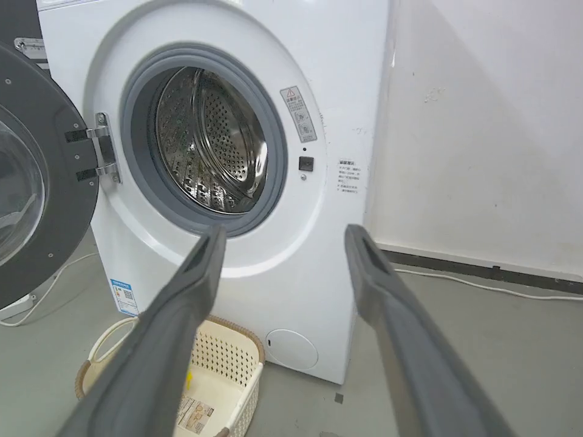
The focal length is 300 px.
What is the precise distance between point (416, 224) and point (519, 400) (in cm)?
51.6

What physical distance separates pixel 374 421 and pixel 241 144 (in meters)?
0.748

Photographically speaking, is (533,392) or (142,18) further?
(533,392)

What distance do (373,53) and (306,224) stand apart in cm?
26.0

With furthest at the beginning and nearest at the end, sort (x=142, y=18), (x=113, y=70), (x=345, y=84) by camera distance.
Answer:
1. (x=113, y=70)
2. (x=142, y=18)
3. (x=345, y=84)

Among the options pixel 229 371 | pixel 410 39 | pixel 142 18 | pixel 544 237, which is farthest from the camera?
pixel 544 237

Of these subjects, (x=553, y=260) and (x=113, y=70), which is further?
(x=553, y=260)

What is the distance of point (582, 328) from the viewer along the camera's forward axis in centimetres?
78.8

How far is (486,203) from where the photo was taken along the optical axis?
0.890m

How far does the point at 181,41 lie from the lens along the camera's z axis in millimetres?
444

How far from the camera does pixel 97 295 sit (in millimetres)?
892

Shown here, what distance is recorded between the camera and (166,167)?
2.132 ft

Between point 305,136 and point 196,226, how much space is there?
28.9 centimetres

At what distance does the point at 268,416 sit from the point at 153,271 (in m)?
0.386

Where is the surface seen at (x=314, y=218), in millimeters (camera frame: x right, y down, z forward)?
(36, -1, 475)

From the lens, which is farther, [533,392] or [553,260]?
[553,260]

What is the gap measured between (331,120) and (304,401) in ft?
1.811

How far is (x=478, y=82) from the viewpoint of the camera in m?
0.772

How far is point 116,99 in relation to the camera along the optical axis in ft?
1.722

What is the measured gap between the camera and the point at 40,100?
0.453 m

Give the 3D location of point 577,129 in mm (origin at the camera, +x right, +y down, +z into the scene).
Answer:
(714, -222, 746)

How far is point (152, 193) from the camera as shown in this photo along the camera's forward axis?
58.8 cm

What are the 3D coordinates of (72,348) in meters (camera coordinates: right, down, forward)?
(-0.549, 0.326, 0.712)
